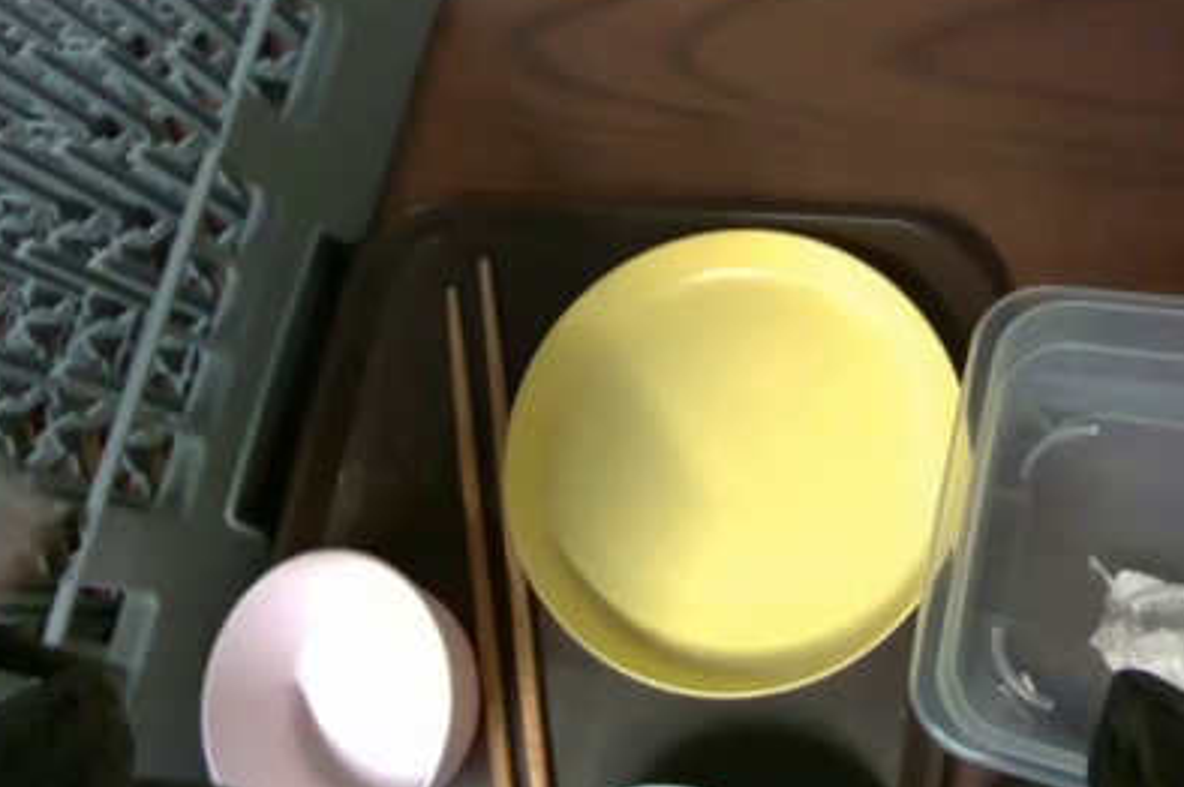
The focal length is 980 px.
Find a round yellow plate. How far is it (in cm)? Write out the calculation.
Position in the image: (731, 431)
Edges: (683, 692), (767, 231)
Apparent size = √((767 - 683)² + (692 - 231)²) = 469 px
Real size ≈ 18.8 cm
Depth = focal length × real size / apparent size = 980 × 18.8 / 469 = 39.3 cm
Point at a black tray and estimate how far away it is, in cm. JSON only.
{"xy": [797, 749], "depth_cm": 36.1}
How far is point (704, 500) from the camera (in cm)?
39.9
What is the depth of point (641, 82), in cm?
46.8
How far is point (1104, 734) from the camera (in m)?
0.094
